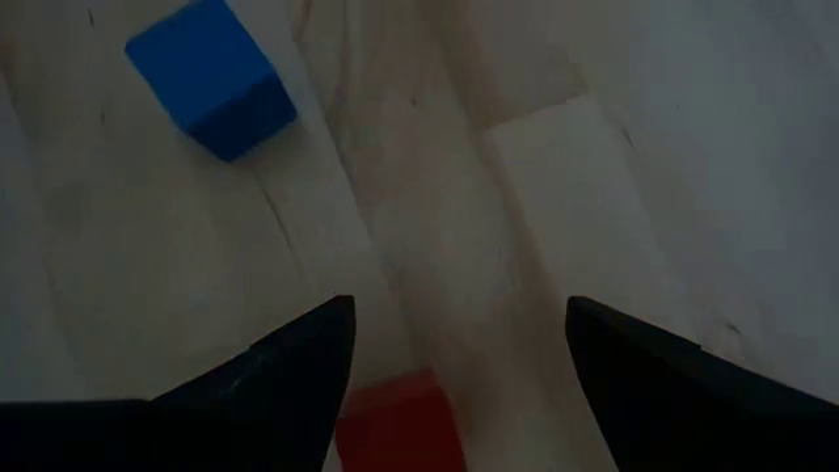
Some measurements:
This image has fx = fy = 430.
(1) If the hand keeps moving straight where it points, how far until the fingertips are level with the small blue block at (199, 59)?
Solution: Around 30 mm forward.
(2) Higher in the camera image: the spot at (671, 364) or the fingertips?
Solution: In the camera image, the fingertips appear higher than the spot at (671, 364).
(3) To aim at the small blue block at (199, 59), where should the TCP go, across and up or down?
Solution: About 72 mm left and 61 mm up.
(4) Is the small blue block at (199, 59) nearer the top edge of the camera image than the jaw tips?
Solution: Yes.
